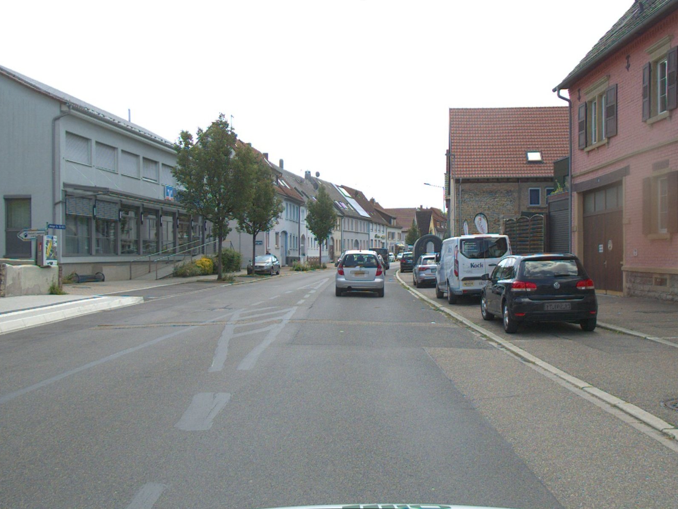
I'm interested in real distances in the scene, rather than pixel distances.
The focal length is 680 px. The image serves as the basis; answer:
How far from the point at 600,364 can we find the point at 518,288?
138 inches

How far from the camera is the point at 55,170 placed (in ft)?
106

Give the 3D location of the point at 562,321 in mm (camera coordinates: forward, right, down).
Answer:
(12819, 4226, 1208)

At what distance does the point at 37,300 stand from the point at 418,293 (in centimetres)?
1374

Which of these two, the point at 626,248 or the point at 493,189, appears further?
the point at 493,189

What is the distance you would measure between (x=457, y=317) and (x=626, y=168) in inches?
321

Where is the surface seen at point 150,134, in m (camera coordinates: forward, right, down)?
(49.79, -13.61, -8.26)

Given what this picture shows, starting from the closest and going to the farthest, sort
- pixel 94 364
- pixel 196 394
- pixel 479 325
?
pixel 196 394, pixel 94 364, pixel 479 325

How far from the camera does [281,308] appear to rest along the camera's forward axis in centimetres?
1946

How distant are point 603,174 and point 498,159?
32.5 m

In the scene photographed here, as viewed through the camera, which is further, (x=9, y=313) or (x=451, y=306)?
(x=451, y=306)

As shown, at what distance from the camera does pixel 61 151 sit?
32517 mm

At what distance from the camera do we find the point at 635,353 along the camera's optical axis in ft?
33.8

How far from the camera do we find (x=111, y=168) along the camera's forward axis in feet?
124

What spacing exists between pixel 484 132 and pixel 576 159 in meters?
32.3

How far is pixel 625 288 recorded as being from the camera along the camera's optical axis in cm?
2147

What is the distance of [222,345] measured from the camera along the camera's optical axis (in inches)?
439

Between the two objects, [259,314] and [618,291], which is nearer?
[259,314]

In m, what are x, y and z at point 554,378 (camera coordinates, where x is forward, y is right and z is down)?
(8.76, 2.78, 1.52)

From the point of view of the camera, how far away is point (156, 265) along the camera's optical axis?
43.8 metres

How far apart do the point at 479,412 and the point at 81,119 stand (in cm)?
3196

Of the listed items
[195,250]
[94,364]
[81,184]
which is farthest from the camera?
[195,250]

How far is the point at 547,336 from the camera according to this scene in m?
12.9
